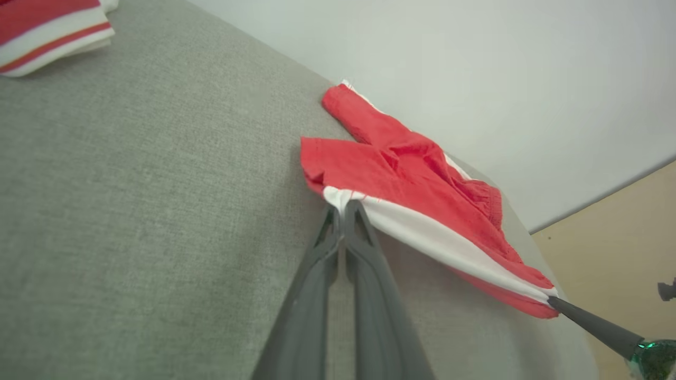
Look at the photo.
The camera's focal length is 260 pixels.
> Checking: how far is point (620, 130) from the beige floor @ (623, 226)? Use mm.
394 millimeters
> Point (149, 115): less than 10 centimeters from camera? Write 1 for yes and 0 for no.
0
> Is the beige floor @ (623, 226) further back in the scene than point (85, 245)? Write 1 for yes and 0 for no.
1
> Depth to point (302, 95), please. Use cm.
29.9 centimeters
